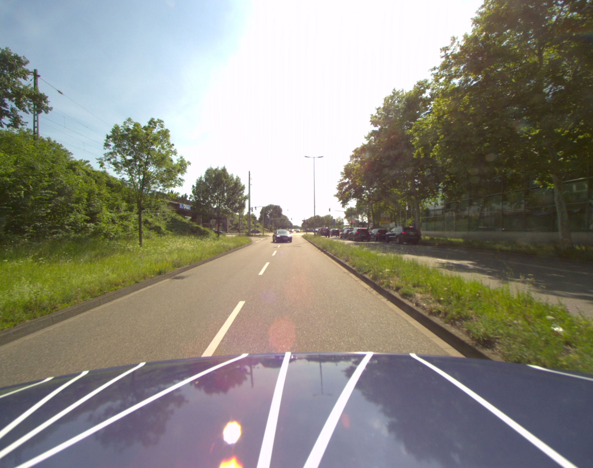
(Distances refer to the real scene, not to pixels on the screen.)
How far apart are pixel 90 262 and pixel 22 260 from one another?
6.31 feet

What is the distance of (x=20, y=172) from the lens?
11448 mm

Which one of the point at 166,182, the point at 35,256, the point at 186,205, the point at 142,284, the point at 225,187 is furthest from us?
the point at 186,205

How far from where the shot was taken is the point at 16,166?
37.1 feet

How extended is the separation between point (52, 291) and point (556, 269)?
17.2m

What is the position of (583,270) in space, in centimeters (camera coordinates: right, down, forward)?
(1149, 147, 1016)

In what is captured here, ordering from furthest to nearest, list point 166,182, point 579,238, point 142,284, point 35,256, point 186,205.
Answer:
point 186,205, point 579,238, point 166,182, point 35,256, point 142,284

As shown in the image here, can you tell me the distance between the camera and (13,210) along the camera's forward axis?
9638mm

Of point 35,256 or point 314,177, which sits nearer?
point 35,256

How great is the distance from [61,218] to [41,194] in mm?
1416

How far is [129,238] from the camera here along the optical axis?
15.4 m

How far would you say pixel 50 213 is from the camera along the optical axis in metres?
11.1

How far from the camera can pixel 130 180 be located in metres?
14.1

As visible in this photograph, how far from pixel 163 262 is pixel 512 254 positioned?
18696 millimetres

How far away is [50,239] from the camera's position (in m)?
10.7

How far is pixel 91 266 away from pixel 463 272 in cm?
1327

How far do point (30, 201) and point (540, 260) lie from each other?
2455 cm

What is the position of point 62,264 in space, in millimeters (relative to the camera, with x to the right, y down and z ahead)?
(-8098, 1045, 8100)

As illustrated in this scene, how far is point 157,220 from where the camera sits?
23249 millimetres

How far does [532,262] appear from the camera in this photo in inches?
486

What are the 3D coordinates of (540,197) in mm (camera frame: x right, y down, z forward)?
(32142, -4816, 33196)

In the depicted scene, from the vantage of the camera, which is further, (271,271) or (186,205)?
(186,205)
